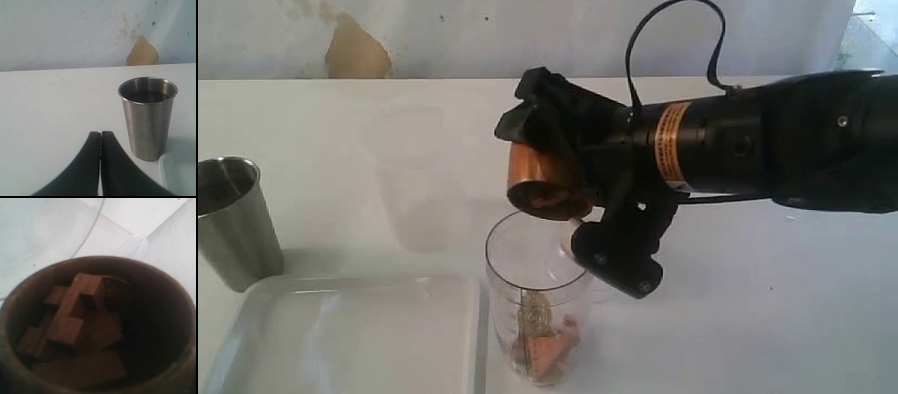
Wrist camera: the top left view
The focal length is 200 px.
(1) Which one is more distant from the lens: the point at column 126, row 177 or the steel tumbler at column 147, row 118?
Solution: The steel tumbler at column 147, row 118
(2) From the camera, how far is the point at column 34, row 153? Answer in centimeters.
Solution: 39.8 cm
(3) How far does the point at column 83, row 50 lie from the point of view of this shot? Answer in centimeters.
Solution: 76.8 cm
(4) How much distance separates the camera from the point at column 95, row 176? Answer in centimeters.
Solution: 7.3 cm
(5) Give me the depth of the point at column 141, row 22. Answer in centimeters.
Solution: 68.4 cm
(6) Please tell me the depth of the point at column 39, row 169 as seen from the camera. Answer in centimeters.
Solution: 36.3 cm
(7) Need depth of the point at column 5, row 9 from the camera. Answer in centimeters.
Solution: 71.9 cm
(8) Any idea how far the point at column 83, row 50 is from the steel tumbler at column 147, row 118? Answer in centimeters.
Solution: 53.6 cm
